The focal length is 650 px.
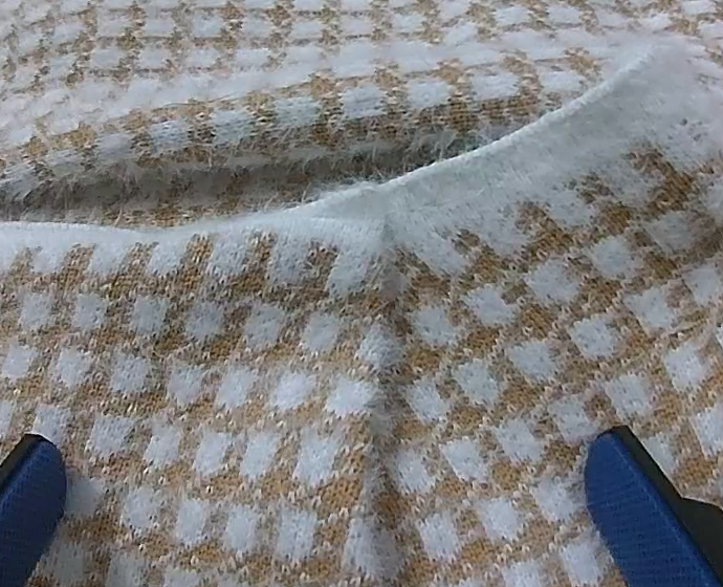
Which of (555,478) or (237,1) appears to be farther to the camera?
(237,1)

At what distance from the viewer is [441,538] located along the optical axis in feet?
0.35

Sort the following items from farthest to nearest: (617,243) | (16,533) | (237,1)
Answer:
(237,1) > (617,243) > (16,533)

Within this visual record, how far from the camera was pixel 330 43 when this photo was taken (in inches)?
6.14

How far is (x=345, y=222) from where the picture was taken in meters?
0.12

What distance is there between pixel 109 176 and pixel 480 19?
0.10 m

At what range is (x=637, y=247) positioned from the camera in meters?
0.11

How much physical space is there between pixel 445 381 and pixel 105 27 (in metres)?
0.13

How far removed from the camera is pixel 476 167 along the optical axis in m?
0.12

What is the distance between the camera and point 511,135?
0.11 meters

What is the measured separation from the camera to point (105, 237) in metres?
0.13

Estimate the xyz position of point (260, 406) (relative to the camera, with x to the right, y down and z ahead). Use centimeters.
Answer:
(-1.8, 2.1, 11.6)

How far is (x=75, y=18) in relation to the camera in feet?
0.53

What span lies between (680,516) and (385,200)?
0.08 m

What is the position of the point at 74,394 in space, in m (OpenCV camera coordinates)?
(-0.055, 0.020, 0.117)

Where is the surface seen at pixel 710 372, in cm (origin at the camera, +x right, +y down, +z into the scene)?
(5.9, 1.4, 9.8)

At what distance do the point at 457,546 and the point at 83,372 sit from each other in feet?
0.25

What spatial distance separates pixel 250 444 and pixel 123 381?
0.03 metres

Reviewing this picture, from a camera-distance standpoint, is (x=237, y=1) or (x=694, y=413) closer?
(x=694, y=413)

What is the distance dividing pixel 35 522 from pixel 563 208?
107 millimetres

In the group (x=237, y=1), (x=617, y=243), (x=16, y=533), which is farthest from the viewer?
(x=237, y=1)

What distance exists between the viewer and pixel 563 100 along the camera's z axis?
11.4cm
